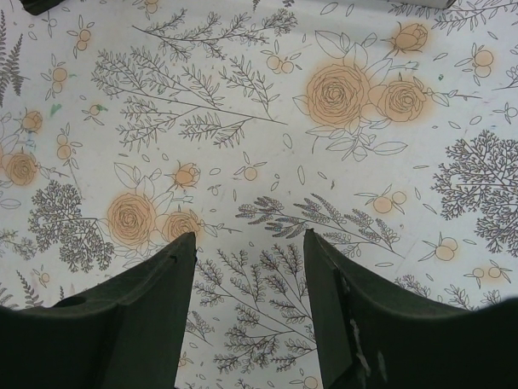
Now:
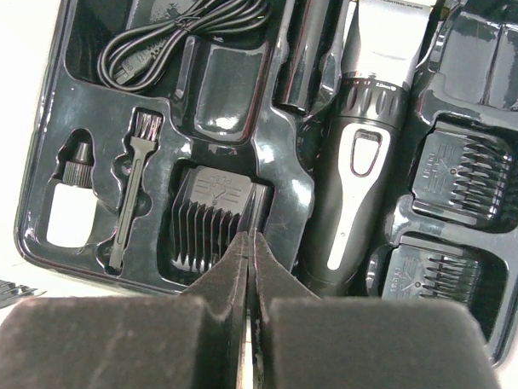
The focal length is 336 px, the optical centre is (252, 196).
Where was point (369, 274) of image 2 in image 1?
out of view
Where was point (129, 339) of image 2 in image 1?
on the gripper
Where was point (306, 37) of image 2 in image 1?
out of view
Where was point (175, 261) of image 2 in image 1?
out of view
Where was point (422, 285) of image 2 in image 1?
out of view
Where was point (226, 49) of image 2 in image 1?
out of view
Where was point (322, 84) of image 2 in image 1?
out of view
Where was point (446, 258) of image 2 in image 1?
out of view
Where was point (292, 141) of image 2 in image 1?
out of view
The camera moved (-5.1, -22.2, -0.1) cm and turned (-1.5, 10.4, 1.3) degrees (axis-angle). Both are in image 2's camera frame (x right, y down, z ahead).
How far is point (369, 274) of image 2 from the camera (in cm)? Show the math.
Same point in image 1: out of view, so can't triangulate
Depth: about 17.8 cm
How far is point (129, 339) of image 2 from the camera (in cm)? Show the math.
Same point in image 1: it moves with the camera, so can't triangulate
Depth: about 3.1 cm
